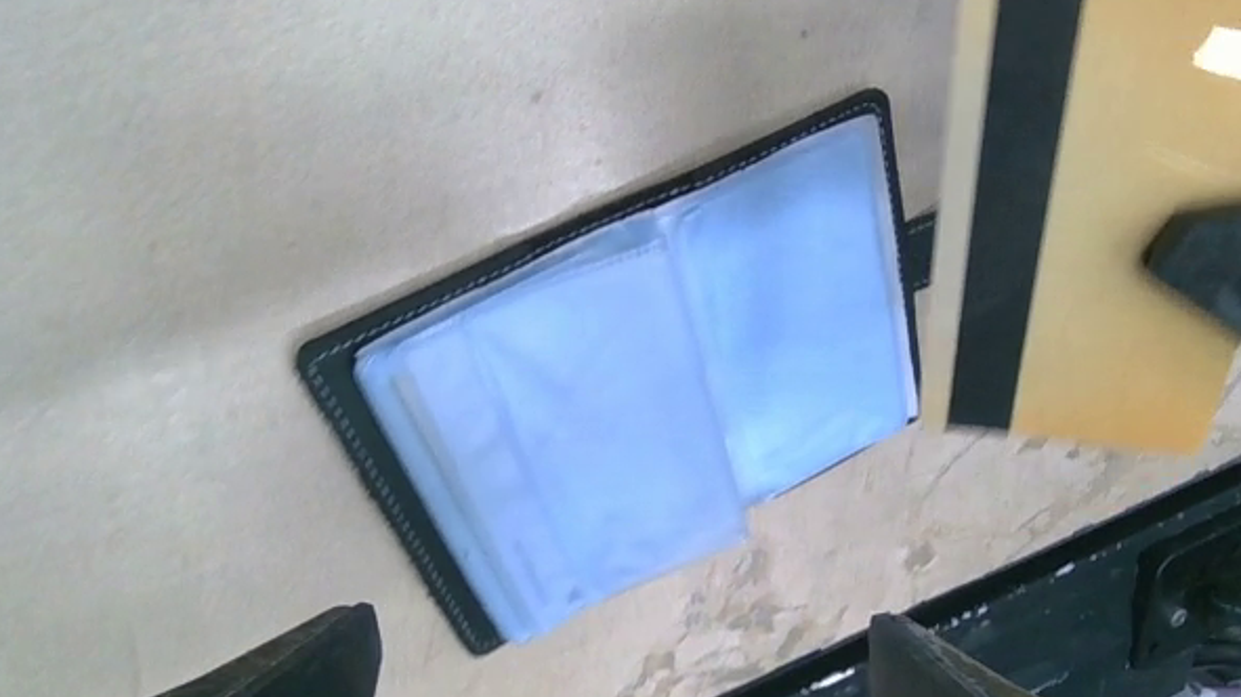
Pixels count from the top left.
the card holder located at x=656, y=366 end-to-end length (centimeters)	15.0
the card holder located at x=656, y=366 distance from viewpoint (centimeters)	23.2
